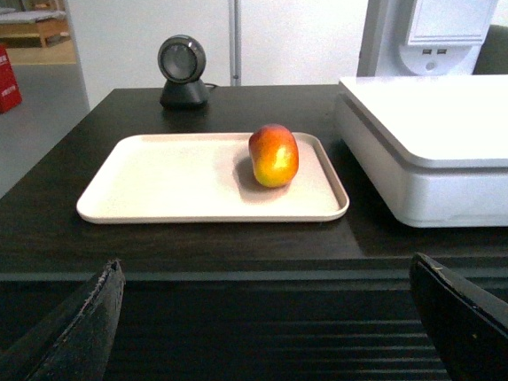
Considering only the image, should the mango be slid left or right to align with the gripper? left
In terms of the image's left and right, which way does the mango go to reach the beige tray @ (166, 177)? left
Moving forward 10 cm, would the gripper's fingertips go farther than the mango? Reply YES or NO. NO
